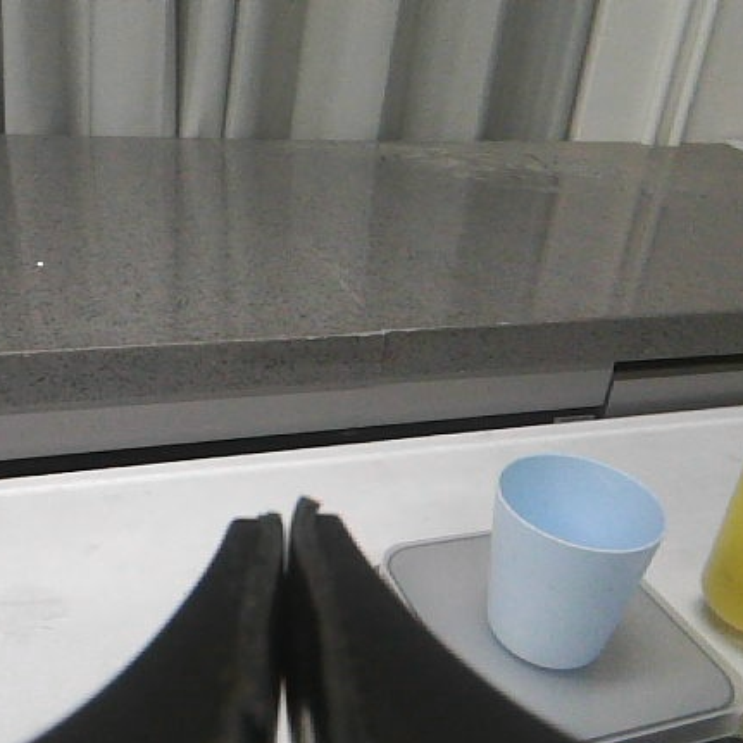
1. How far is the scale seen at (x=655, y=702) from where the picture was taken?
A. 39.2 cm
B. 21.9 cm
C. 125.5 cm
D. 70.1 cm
A.
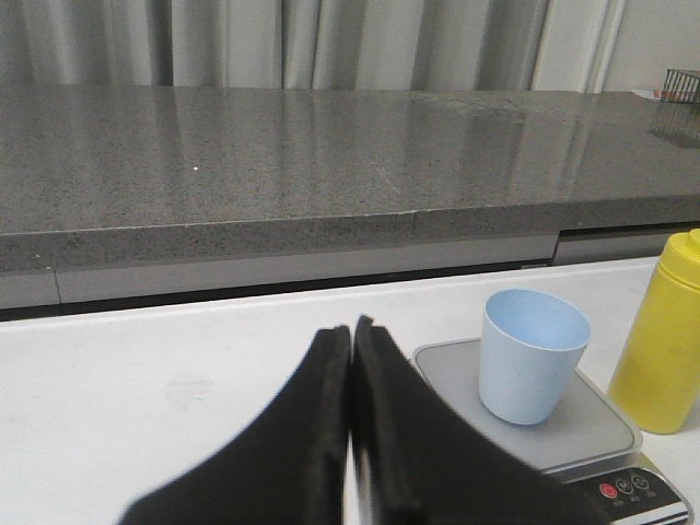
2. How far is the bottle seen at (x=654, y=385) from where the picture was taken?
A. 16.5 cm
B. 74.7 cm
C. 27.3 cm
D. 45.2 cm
D.
